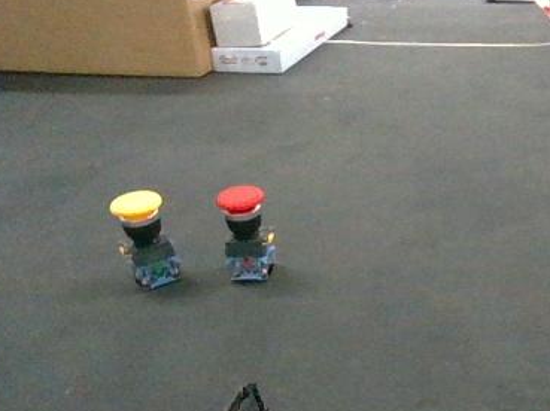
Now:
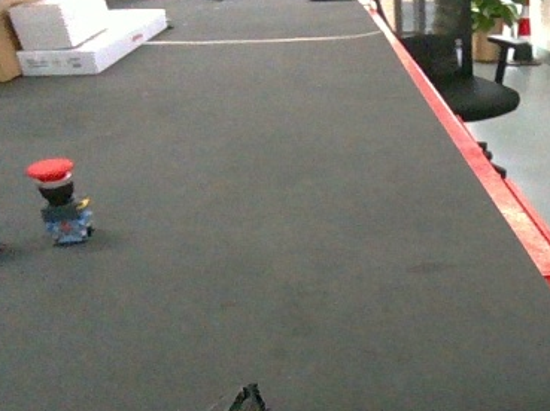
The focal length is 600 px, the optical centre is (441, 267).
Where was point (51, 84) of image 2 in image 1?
[238, 81]
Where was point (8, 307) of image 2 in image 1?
[182, 363]
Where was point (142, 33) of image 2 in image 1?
[324, 31]
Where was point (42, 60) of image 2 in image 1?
[233, 57]
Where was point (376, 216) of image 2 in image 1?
out of view
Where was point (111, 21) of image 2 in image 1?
[297, 19]
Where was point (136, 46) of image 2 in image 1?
[318, 45]
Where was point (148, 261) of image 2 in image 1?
[333, 319]
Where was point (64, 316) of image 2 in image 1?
[241, 387]
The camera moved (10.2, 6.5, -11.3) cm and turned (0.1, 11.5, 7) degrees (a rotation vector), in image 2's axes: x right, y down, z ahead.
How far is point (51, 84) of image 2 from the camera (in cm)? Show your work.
Same point in image 1: (238, 81)
Lens distortion: small
Without the rotation = (238, 81) rotated by (-0.1, -11.5, -7) degrees = (68, 100)
Disparity in x = 68 - 51 = 17 px
Pixels from centre = 68 - 441 = -373 px
Depth = (focal length * move right - pixels from centre * move ahead) / disparity = (600 * 10.2 - (-373) * (-11.3)) / 17 = (6120 - 4214.9) / 17 = 1905.1 / 17 = 112.1 cm
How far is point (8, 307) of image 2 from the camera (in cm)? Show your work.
Same point in image 1: (182, 363)
Lens distortion: small
Without the rotation = (182, 363) rotated by (-0.1, -11.5, -7) degrees = (40, 418)
Disparity in y = 418 - 307 = 111 px
Pixels from centre = 418 - 267 = 151 px
Depth = (focal length * move down - pixels from centre * move ahead) / disparity = (600 * 6.5 - 151 * (-11.3)) / 111 = (3900 - (-1706.3)) / 111 = 5606.3 / 111 = 50.5 cm
